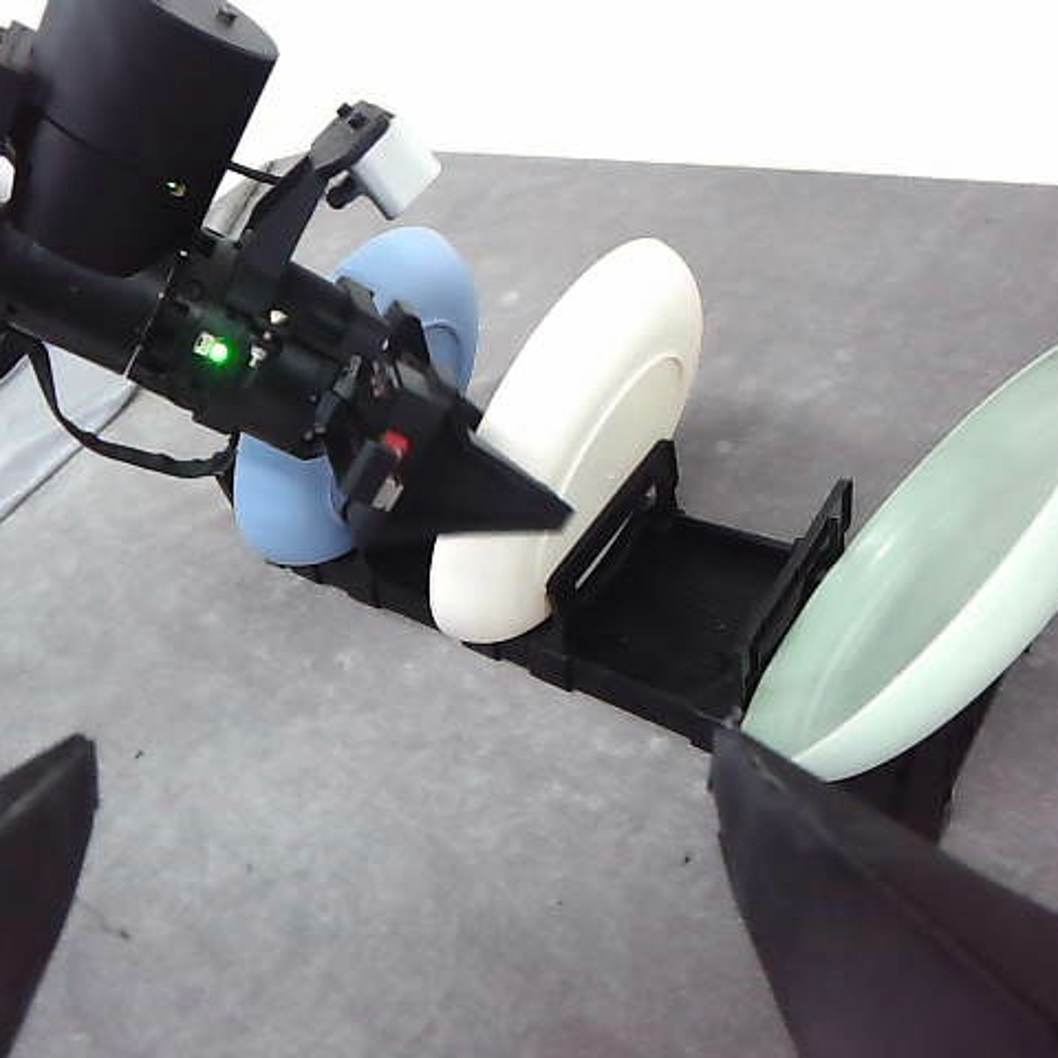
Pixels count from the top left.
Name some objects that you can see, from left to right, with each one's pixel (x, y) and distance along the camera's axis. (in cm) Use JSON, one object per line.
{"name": "white plate", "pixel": [607, 375], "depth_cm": 38.9}
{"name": "black dish rack", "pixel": [671, 618], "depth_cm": 50.1}

